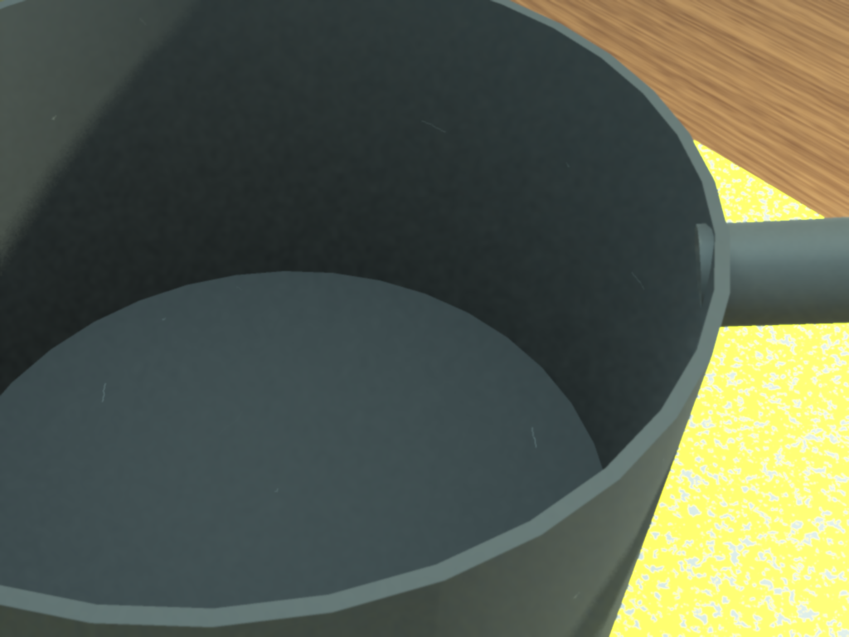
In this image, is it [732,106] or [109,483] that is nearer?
[109,483]

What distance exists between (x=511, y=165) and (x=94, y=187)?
0.123m

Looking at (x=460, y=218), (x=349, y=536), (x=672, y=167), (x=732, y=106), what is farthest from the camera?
(x=732, y=106)

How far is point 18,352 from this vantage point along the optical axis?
13.09 inches

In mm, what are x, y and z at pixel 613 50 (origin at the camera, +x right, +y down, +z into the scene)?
(301, -428, 1758)

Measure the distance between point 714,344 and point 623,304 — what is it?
88 millimetres

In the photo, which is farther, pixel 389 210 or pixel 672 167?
pixel 389 210

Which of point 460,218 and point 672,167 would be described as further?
point 460,218

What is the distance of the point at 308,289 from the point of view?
0.367 m

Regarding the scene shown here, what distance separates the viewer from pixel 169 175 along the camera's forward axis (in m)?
0.336

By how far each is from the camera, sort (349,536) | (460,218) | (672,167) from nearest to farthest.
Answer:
(672,167) < (349,536) < (460,218)

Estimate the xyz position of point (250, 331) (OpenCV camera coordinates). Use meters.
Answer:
(-0.056, 0.004, 0.353)

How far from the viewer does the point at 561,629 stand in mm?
212

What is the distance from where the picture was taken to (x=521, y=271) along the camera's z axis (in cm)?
33.3

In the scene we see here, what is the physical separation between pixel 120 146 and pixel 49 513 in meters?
0.106

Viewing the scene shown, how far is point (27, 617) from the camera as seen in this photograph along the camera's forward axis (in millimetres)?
162

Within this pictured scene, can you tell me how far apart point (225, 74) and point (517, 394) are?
12.9 centimetres

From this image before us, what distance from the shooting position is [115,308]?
0.357 metres

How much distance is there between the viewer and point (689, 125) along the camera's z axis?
1620mm

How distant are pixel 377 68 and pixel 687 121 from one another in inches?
54.69

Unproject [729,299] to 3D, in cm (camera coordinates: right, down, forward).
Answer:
(6.1, -0.4, 22.2)

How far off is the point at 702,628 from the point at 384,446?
0.331ft

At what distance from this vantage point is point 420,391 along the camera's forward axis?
1.109ft
